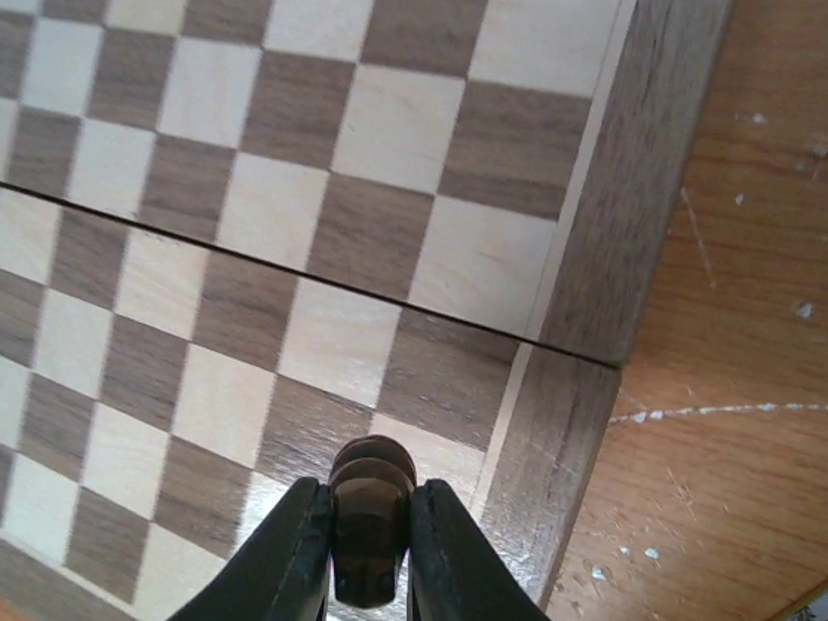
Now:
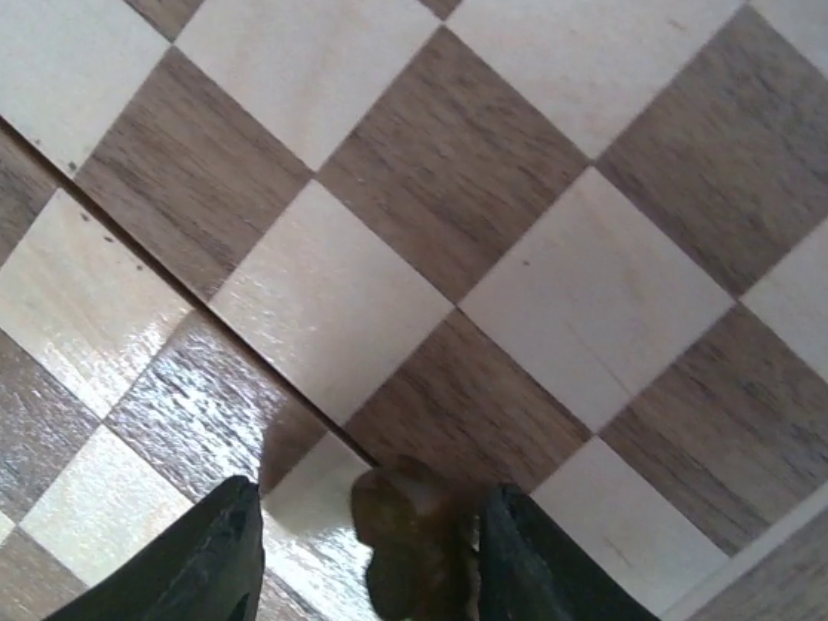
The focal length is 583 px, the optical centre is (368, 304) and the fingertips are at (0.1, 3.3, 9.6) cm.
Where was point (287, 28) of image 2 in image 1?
[200, 93]
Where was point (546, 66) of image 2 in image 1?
[314, 35]
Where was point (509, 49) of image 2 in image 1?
[294, 40]
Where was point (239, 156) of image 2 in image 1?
[202, 163]
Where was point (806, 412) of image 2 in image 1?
[540, 113]
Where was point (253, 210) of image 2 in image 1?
[217, 183]
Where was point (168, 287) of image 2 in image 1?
[197, 247]
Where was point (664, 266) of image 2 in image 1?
[419, 86]
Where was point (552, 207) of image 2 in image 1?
[349, 94]
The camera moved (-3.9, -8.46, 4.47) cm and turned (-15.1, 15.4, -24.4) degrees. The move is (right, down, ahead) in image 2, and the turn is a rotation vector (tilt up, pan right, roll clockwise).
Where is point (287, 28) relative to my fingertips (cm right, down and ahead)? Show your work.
Match in image 1: (200, 93)
Lens distortion: small
With the camera's turn undone = (200, 93) rotated by (15.1, -15.4, 24.4) degrees = (146, -247)
Parallax in y = -247 - 28 = -275 px
Pixels from centre = -247 - 304 = -551 px
Depth = (focal length * move down - pixels from centre * move ahead) / parallax = (583 * (-8.46) - (-551) * 4.47) / (-275) = (-4932.18 - (-2462.97)) / (-275) = -2469.21 / (-275) = 9.0 cm
Right of the camera = (x - centre x) * depth / focal length = (287 - 368) * 9.0 / 583 = -1.3 cm
Down from the camera = (y - centre y) * depth / focal length = (28 - 304) * 9.0 / 583 = -4.3 cm
Offset = (right, down, depth) - fingertips = (-1.3, -4.3, 9.0) - (0.1, 3.3, 9.6) = (-1.4, -7.6, -0.6) cm
Between the fingers? no
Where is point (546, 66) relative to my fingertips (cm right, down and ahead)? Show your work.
Match in image 1: (314, 35)
Lens distortion: small
With the camera's turn undone = (314, 35) rotated by (15.1, -15.4, 24.4) degrees = (311, -230)
Parallax in y = -230 - 66 = -296 px
Pixels from centre = -230 - 304 = -534 px
Depth = (focal length * move down - pixels from centre * move ahead) / parallax = (583 * (-8.46) - (-534) * 4.47) / (-296) = (-4932.18 - (-2386.98)) / (-296) = -2545.2 / (-296) = 8.6 cm
Right of the camera = (x - centre x) * depth / focal length = (546 - 368) * 8.6 / 583 = 2.6 cm
Down from the camera = (y - centre y) * depth / focal length = (66 - 304) * 8.6 / 583 = -3.5 cm
Offset = (right, down, depth) - fingertips = (2.6, -3.5, 8.6) - (0.1, 3.3, 9.6) = (2.5, -6.8, -1.0) cm
Between the fingers? no
